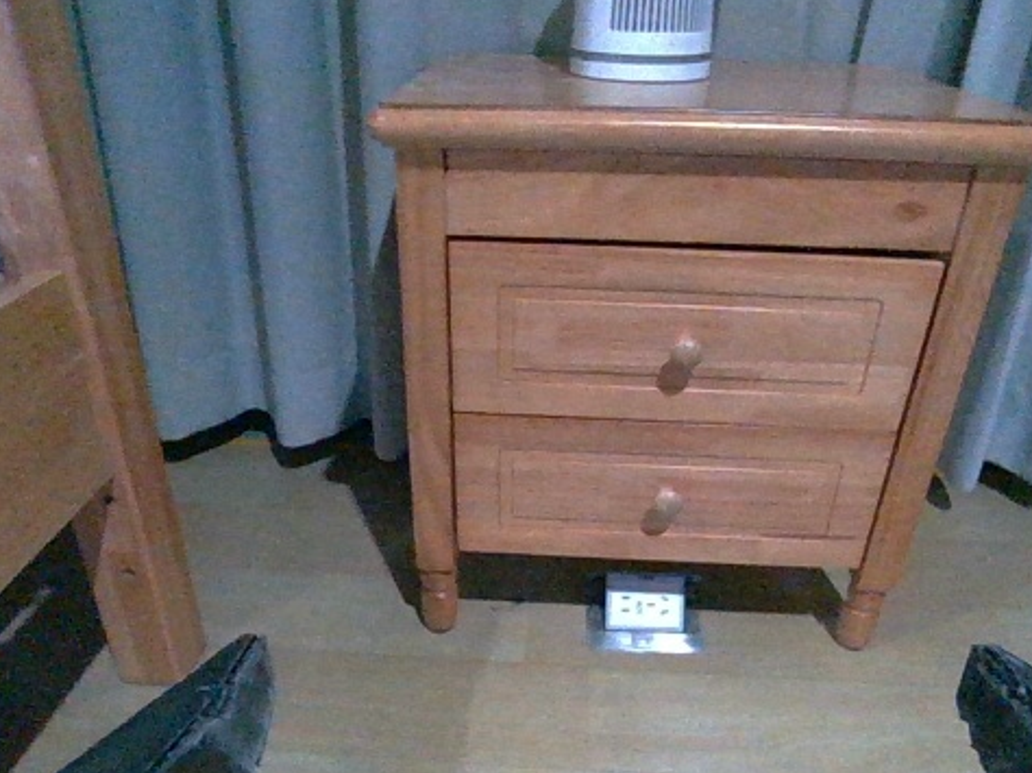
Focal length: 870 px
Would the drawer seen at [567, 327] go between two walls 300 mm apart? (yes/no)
Yes

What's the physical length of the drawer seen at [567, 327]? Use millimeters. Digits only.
355

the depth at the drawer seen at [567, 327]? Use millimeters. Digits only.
662

